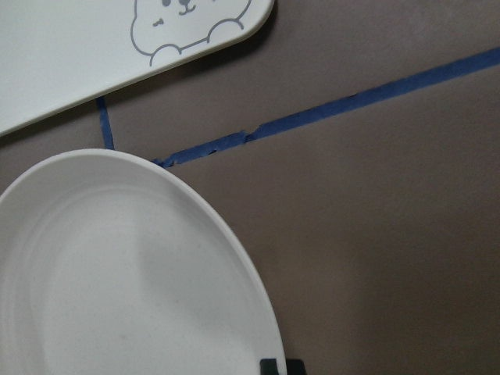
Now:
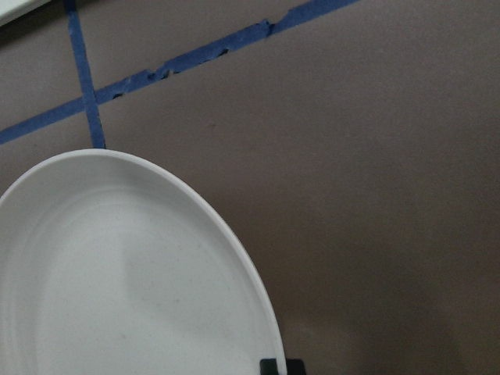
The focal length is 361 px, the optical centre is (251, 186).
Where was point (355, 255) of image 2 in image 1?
[305, 309]
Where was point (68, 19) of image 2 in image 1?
[99, 114]
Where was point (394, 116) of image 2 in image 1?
[333, 210]
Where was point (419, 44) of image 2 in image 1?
[351, 159]
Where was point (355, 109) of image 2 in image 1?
[306, 202]
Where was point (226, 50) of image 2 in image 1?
[215, 150]
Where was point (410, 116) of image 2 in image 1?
[344, 210]
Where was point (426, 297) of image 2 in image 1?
[354, 343]
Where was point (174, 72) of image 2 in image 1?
[177, 163]
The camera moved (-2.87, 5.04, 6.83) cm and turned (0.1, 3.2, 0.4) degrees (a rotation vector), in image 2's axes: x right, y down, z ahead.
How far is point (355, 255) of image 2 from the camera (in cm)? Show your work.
In image 1: (305, 309)
Lens distortion: small
Corrected for the turn = (305, 309) rotated by (-0.1, -3.2, -0.4) degrees = (285, 309)
Disparity in x = 285 - 355 = -70 px
Pixels from centre = 285 - 251 = 34 px
Depth = (focal length * move right - pixels from centre * move ahead) / disparity = (361 * (-2.87) - 34 * 6.83) / (-70) = (-1036.07 - 232.22) / (-70) = -1268.29 / (-70) = 18.1 cm
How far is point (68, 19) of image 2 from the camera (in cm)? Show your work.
In image 1: (99, 114)
Lens distortion: small
Corrected for the turn = (99, 114) rotated by (-0.1, -3.2, -0.4) degrees = (74, 114)
Disparity in y = 114 - 19 = 95 px
Pixels from centre = 114 - 186 = -72 px
Depth = (focal length * move down - pixels from centre * move ahead) / disparity = (361 * 5.04 - (-72) * 6.83) / 95 = (1819.44 - (-491.76)) / 95 = 2311.2 / 95 = 24.3 cm
